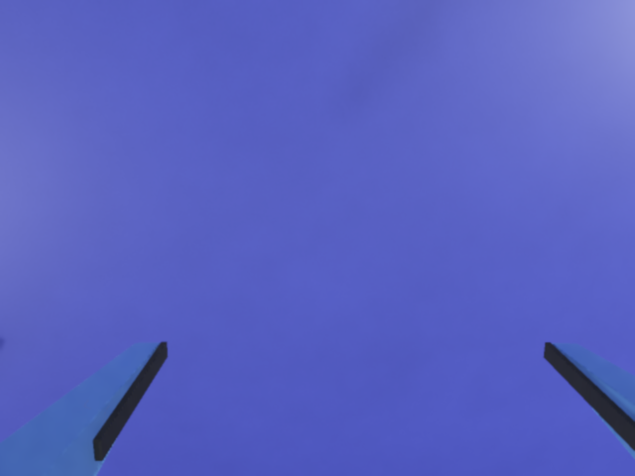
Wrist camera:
> Which one's further back, the spot at [465, 397] or the spot at [548, 215]?
spot at [465, 397]
> How far is the spot at [389, 343] from where the picture was taken (cm)? Leave out the unit.
24.7
> How far from the camera would you say the spot at [288, 257] is (cm)? Leave out the unit.
21.6
> So how far is the spot at [504, 92] from the spot at [548, 215] (cm)? Leave out the unit.
6.2
> Please compare the spot at [504, 92] and the spot at [487, 352] and say which is nearer to the camera.
spot at [504, 92]
> Give me the range from the camera to the spot at [376, 266]. (Unit: cm) Leave out the unit.
22.6
